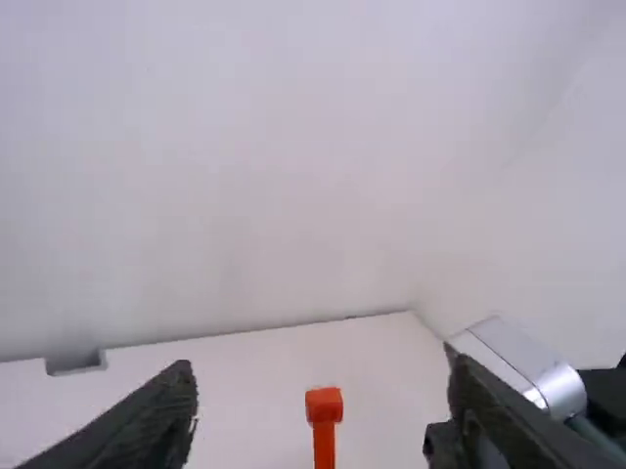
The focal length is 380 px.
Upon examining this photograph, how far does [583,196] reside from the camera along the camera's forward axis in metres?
0.787

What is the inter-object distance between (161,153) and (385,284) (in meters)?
0.604

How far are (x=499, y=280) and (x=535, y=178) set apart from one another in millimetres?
248

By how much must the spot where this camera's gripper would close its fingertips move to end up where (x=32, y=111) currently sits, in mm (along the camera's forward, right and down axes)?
(246, -260, -148)

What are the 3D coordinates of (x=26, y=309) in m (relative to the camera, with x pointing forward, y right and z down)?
(0.438, -0.341, 0.082)

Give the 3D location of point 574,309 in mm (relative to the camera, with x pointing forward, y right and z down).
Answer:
(787, 527, 148)

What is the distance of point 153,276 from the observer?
0.513 metres

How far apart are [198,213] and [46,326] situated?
22.9cm

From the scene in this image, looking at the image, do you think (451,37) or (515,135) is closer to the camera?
(451,37)

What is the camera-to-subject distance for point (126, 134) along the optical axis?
1.300 ft

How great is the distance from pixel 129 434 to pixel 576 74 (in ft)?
3.333

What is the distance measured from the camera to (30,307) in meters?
0.439

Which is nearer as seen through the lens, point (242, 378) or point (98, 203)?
point (98, 203)

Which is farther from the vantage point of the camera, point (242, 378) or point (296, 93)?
point (242, 378)

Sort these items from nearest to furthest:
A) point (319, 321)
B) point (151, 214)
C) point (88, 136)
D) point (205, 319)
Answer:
point (88, 136)
point (151, 214)
point (205, 319)
point (319, 321)

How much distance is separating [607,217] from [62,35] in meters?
0.915

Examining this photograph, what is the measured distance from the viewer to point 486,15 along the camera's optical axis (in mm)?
588

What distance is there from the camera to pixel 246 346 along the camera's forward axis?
2.118 feet

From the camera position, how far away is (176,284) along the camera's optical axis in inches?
21.41

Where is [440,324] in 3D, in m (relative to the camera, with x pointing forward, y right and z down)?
(1.000, 0.313, 0.227)

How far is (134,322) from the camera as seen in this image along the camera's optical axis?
0.538 meters

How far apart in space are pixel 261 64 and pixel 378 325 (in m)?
0.654

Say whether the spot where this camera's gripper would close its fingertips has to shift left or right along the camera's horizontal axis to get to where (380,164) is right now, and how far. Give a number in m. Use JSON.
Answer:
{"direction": "right", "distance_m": 0.098}

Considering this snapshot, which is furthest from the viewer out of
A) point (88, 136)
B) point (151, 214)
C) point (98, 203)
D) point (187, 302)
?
point (187, 302)

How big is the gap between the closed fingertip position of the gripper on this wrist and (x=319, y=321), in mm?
727

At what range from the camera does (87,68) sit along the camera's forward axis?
0.346 m

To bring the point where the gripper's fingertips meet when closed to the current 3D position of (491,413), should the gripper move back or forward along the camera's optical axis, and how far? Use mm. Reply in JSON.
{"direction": "back", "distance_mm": 23}
